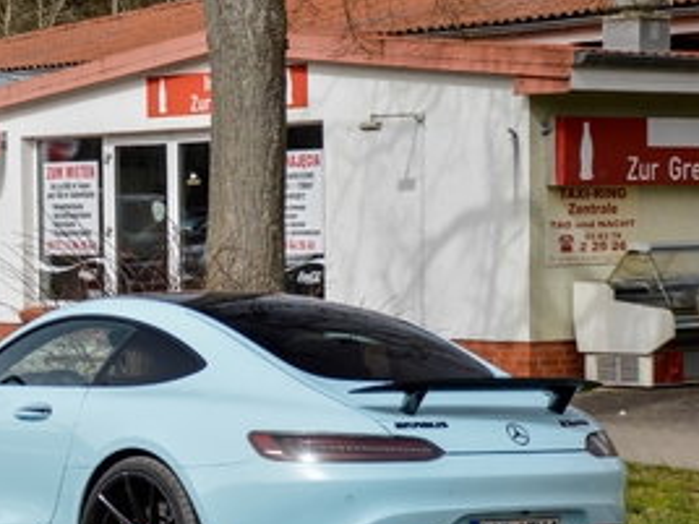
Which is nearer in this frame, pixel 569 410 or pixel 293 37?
pixel 569 410

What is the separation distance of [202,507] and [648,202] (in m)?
13.7

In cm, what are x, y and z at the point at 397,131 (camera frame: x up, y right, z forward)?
(123, 45, 2180)

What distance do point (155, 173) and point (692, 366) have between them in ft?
22.2

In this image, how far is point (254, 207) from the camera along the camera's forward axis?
601 inches

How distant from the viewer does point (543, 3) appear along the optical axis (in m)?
27.0

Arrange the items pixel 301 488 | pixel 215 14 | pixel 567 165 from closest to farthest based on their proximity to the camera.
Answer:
pixel 301 488
pixel 215 14
pixel 567 165

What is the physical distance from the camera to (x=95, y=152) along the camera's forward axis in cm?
2539

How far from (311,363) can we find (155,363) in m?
0.68

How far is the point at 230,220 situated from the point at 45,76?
1064 centimetres

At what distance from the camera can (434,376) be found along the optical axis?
9.21m

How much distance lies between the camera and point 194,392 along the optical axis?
29.0 feet

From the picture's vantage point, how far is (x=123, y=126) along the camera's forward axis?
24671 millimetres

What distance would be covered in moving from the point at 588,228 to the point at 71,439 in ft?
41.6

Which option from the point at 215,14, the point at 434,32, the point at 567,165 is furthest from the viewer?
the point at 434,32

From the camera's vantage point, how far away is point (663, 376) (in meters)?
20.6

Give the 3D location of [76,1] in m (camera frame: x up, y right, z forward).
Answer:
(6.69, -6.98, 58.84)

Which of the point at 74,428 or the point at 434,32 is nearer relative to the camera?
the point at 74,428

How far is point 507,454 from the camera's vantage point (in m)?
8.62

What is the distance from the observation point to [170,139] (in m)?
24.4

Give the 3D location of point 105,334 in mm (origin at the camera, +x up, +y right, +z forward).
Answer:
(-302, -1012, 9503)

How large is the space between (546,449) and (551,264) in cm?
1224

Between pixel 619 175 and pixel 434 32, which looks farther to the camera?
pixel 434 32
